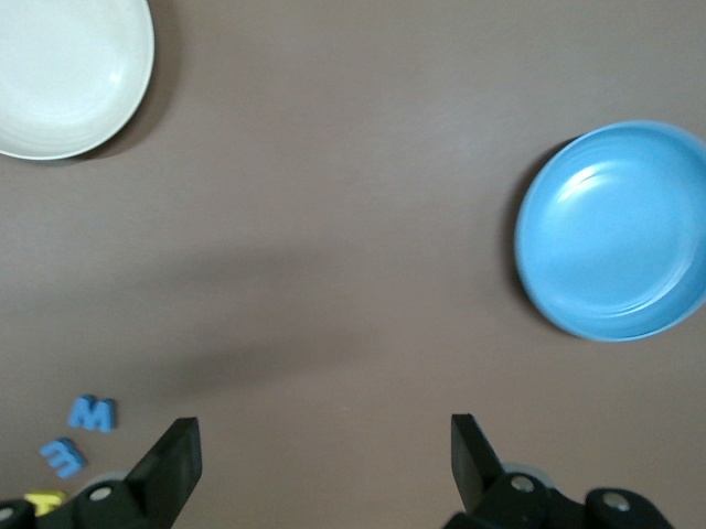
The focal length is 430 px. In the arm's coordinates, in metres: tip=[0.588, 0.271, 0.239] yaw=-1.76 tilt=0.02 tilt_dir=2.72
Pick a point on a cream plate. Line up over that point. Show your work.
Cream plate: at (77, 57)
Where the gripper would land: (342, 295)
Offset right in the image ≈ -0.227 m
Offset up in the image ≈ 0.215 m
Image right, in the arm's axes = (cos(yaw), sin(yaw)) = (cos(-1.76), sin(-1.76)) = (-0.188, -0.982)
Image up, in the arm's axes = (-sin(yaw), cos(yaw)) = (0.982, -0.188)
Move = offset right × image right + offset up × image up = -0.227 × (-0.188, -0.982) + 0.215 × (0.982, -0.188) = (0.254, 0.182) m
New position = tip + move = (0.588, 0.271) + (0.254, 0.182) = (0.842, 0.453) m
Distance to move = √(0.254² + 0.182²) = 0.312 m
Already lined up (within 0.02 m)? 0.312 ≥ 0.02, so no
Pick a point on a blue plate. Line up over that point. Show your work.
Blue plate: at (611, 230)
Where the gripper would land: (342, 295)
Offset right in the image ≈ 0.255 m
Offset up in the image ≈ 0.059 m
Image right, in the arm's axes = (cos(yaw), sin(yaw)) = (cos(-1.76), sin(-1.76)) = (-0.188, -0.982)
Image up, in the arm's axes = (-sin(yaw), cos(yaw)) = (0.982, -0.188)
Move = offset right × image right + offset up × image up = 0.255 × (-0.188, -0.982) + 0.059 × (0.982, -0.188) = (0.010, -0.262) m
New position = tip + move = (0.588, 0.271) + (0.010, -0.262) = (0.598, 0.009) m
Distance to move = √(0.010² + (-0.262)²) = 0.262 m
Already lined up (within 0.02 m)? 0.262 ≥ 0.02, so no
